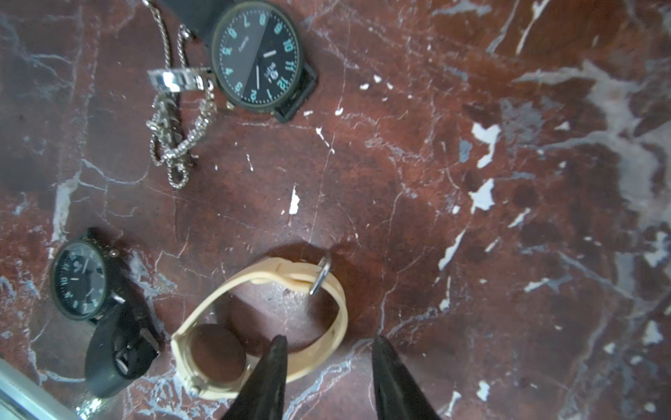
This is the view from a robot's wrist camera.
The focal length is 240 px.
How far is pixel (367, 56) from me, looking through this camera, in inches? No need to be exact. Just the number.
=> 4
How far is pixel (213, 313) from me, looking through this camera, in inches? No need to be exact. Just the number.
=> 5
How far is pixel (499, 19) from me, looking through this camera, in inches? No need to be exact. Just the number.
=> 4
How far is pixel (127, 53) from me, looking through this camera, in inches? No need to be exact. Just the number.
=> 5
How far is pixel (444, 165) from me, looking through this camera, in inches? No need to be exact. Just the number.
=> 4
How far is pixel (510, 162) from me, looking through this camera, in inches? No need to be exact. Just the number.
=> 4
